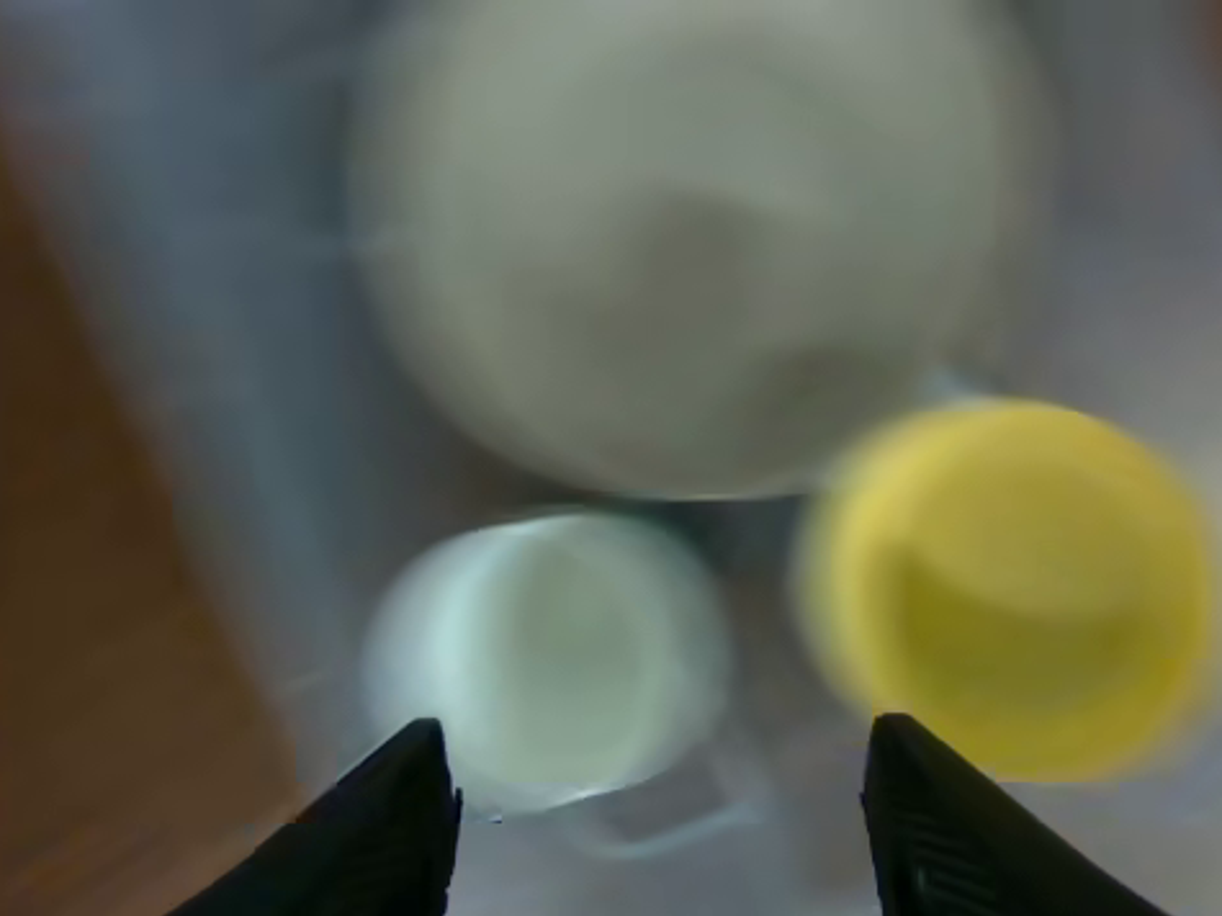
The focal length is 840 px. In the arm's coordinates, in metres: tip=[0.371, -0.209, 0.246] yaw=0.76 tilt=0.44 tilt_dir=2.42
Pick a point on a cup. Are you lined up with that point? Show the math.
Cup: at (551, 641)
Going straight down, the gripper lands at: (692, 534)
Error right in the picture ~ -0.048 m
Error up in the picture ~ -0.032 m
Picture right, in the arm's axes = (cos(yaw), sin(yaw)) = (cos(0.76), sin(0.76)) = (0.725, 0.689)
Picture up, in the arm's axes = (-sin(yaw), cos(yaw)) = (-0.689, 0.725)
Move = error right * picture right + error up * picture up = -0.048 * (0.725, 0.689) + (-0.032) * (-0.689, 0.725) = (-0.013, -0.056) m
Target = tip + move = (0.371, -0.209) + (-0.013, -0.056) = (0.358, -0.265) m
Length of the move = sqrt((-0.013)**2 + (-0.056)**2) = 0.057 m
Lined up (within 0.02 m)? 0.057 >= 0.02, so no
